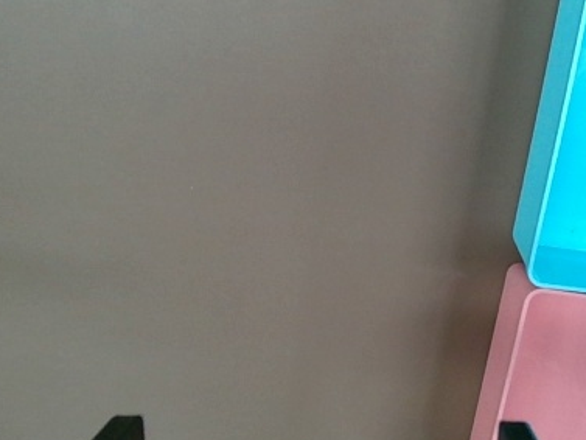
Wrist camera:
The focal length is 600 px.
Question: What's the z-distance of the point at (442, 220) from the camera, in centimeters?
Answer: 58.3

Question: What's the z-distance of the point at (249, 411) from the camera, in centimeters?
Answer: 66.2

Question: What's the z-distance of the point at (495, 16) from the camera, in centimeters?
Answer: 52.9

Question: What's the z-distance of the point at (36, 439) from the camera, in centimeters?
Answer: 70.1

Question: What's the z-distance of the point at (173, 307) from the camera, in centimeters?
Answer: 64.1

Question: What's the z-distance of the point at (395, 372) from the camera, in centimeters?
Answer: 63.0

